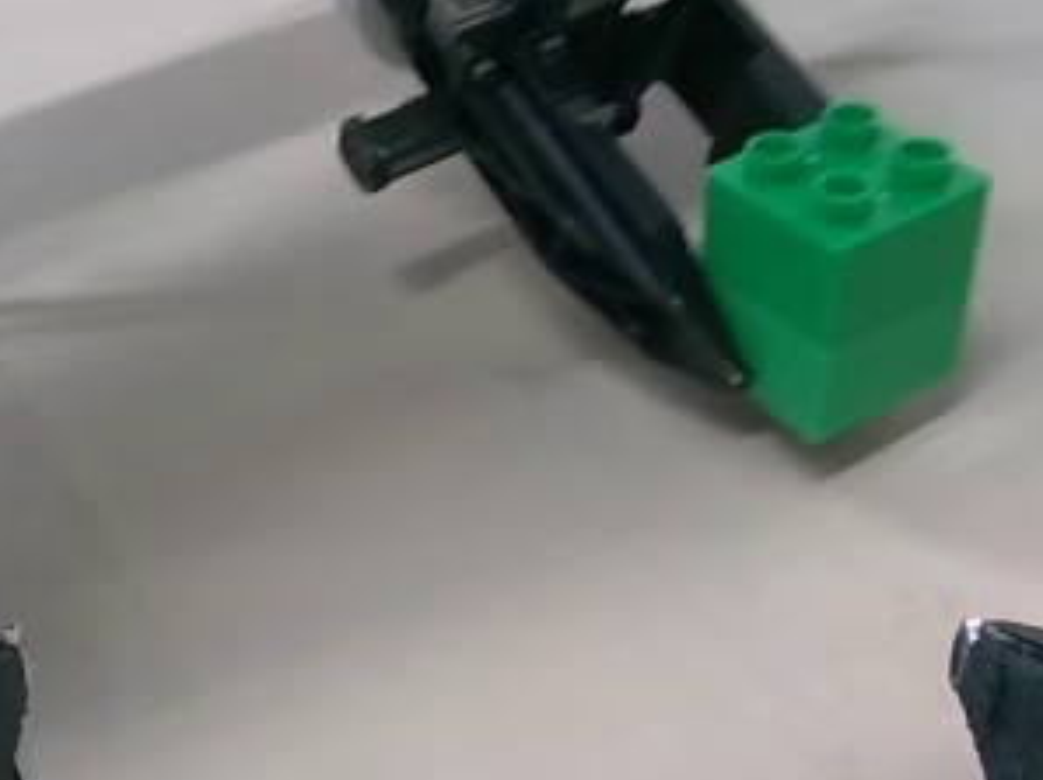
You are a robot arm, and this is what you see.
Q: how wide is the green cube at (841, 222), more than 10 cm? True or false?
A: False
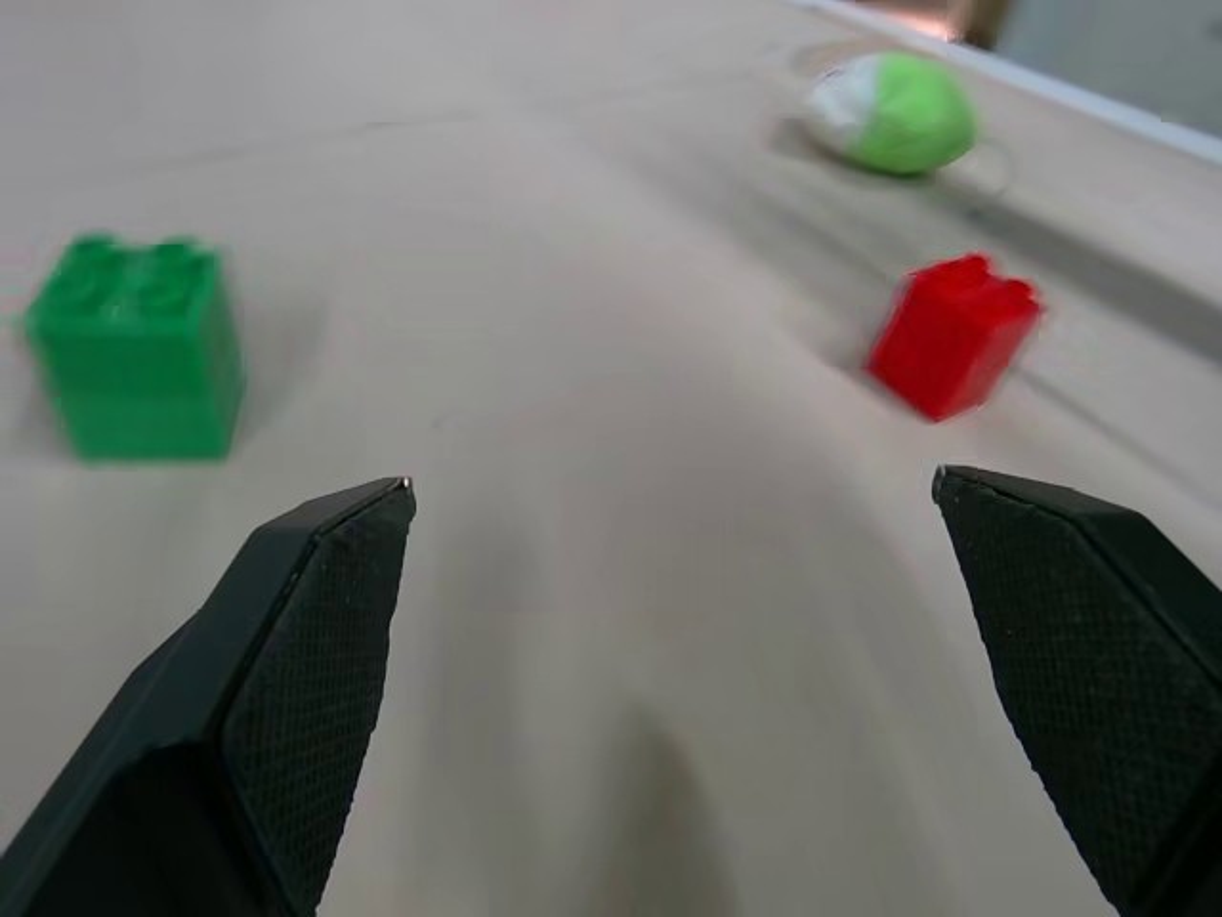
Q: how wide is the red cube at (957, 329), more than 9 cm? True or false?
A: False
